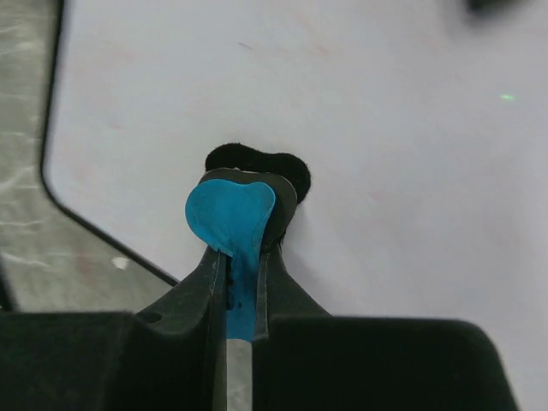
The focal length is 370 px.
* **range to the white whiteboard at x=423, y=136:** 27.4 centimeters
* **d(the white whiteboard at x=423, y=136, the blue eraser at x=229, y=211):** 20.5 centimeters
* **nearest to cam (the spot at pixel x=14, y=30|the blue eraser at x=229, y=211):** the blue eraser at x=229, y=211
